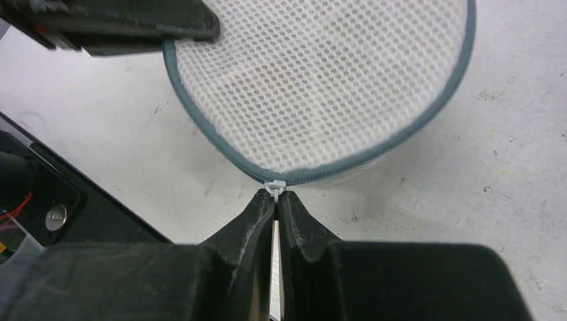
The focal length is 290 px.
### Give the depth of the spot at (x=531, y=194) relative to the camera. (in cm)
Approximately 21.8 centimetres

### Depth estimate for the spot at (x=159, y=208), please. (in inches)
Approximately 12.0 inches

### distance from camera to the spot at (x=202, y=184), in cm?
Approximately 29.6 centimetres

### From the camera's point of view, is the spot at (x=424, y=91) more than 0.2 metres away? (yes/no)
No

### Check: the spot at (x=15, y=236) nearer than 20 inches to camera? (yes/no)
Yes

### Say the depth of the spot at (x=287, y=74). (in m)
Approximately 0.148 metres

